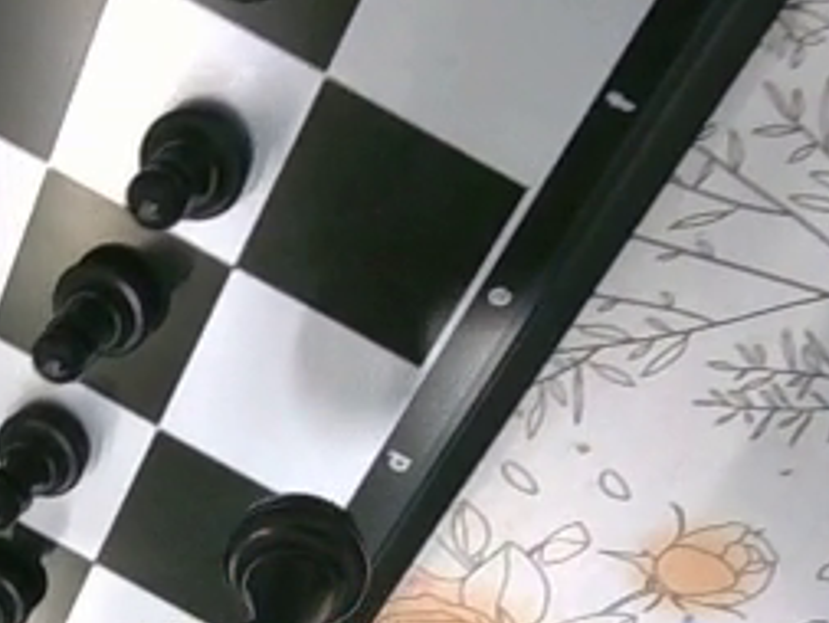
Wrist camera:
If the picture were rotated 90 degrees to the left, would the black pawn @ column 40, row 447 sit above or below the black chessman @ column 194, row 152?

Below.

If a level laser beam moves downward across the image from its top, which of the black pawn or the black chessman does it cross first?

The black chessman.

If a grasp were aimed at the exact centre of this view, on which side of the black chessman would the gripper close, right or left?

Right.

